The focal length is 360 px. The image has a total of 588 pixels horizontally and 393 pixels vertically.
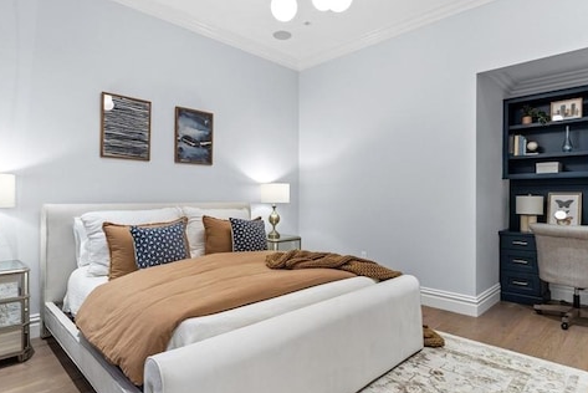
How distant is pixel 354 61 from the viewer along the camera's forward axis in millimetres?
4419

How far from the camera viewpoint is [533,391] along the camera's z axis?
205cm

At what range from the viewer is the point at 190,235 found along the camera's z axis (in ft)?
10.8

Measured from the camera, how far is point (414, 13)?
12.2 feet

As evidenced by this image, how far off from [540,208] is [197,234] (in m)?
3.60

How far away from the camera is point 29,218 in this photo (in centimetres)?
290

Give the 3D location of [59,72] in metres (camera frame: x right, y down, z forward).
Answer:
(-1.93, -1.01, 3.03)

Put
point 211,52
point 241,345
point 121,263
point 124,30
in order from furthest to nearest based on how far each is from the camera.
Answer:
point 211,52 > point 124,30 > point 121,263 > point 241,345

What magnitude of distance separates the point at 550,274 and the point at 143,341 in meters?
3.34

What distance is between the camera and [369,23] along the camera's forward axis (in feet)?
12.8

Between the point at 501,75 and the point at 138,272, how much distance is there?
3.77m

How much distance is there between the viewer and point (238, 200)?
4385mm

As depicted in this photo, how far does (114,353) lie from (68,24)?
9.17ft

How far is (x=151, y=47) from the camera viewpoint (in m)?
3.60

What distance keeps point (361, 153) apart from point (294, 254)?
2167 millimetres

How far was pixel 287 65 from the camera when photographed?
194 inches

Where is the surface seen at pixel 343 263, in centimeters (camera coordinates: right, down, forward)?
(35, 47, 254)

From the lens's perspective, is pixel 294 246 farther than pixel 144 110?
Yes

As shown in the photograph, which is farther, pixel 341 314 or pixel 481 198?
pixel 481 198

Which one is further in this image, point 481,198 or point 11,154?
point 481,198

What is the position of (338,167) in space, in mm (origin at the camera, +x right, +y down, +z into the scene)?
(576, -369, 4605)

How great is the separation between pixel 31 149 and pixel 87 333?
1754 mm

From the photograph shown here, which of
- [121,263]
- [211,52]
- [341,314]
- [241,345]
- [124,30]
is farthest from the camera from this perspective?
[211,52]
